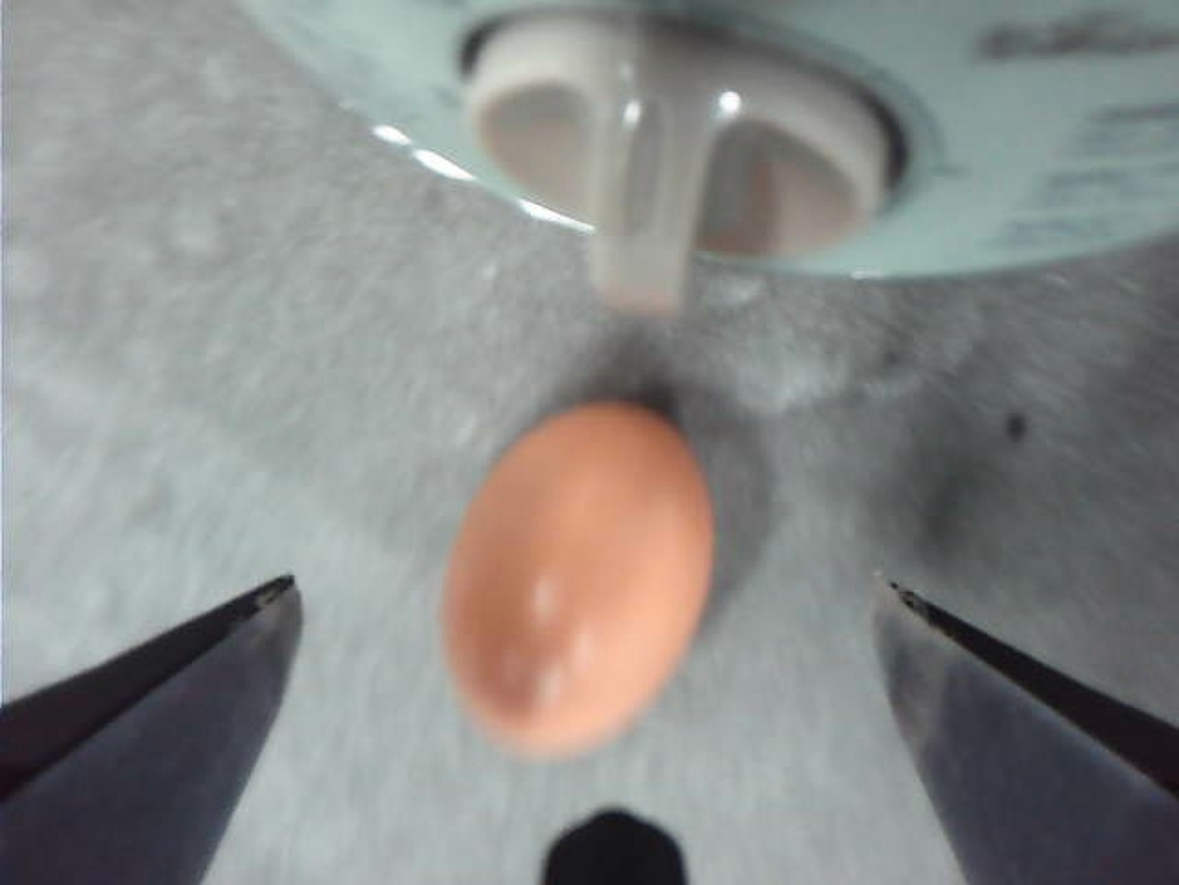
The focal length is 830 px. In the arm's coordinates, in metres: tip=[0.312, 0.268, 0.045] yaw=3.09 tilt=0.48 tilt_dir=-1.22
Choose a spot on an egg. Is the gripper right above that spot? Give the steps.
Egg: at (581, 578)
Where the gripper would land: (603, 600)
Offset right in the image ≈ -0.001 m
Offset up in the image ≈ 0.005 m
Image right, in the arm's axes = (cos(yaw), sin(yaw)) = (cos(3.09), sin(3.09)) = (-0.999, 0.052)
Image up, in the arm's axes = (-sin(yaw), cos(yaw)) = (-0.052, -0.999)
Move = offset right × image right + offset up × image up = -0.001 × (-0.999, 0.052) + 0.005 × (-0.052, -0.999) = (0.001, -0.005) m
Target = tip + move = (0.312, 0.268) + (0.001, -0.005) = (0.313, 0.263) m
Length of the move = √(0.001² + (-0.005)²) = 0.005 m
Lined up (within 0.02 m)? 0.005 < 0.02, so yes
